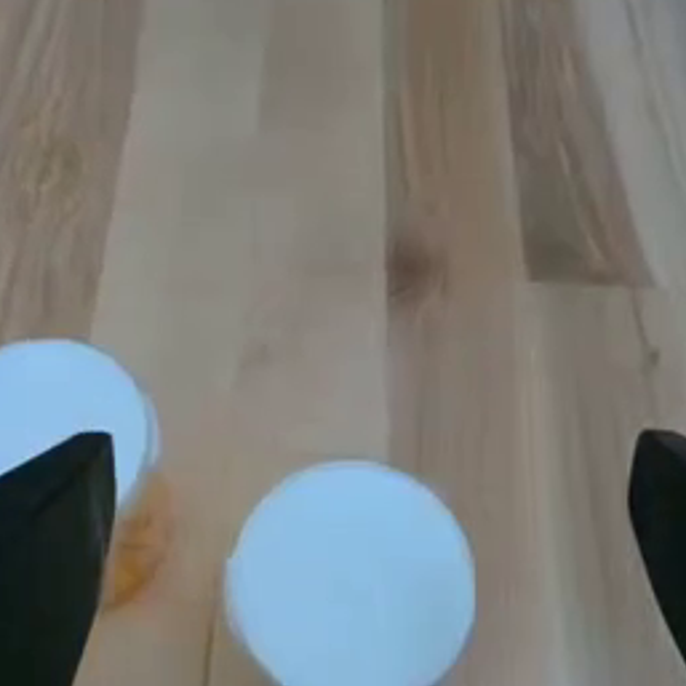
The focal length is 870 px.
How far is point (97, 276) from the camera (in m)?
0.27
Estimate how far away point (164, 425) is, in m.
0.24
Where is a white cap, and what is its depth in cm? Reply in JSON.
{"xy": [348, 567], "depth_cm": 15.9}
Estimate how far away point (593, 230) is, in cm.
28.0
